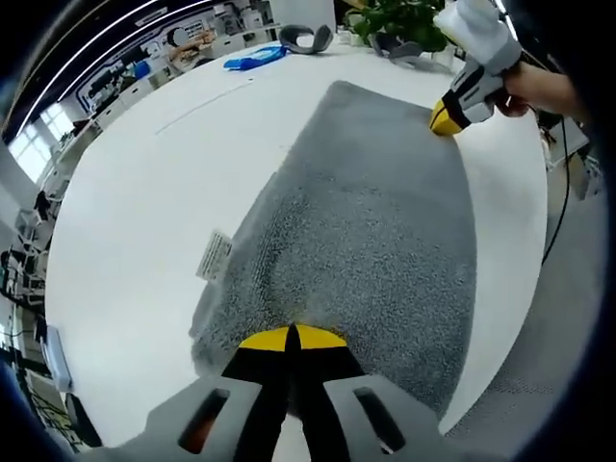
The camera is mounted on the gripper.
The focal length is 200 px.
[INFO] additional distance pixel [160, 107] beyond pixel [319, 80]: 8.4 centimetres
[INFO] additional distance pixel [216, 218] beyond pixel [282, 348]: 9.0 centimetres
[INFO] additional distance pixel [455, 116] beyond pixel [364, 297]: 3.2 centimetres
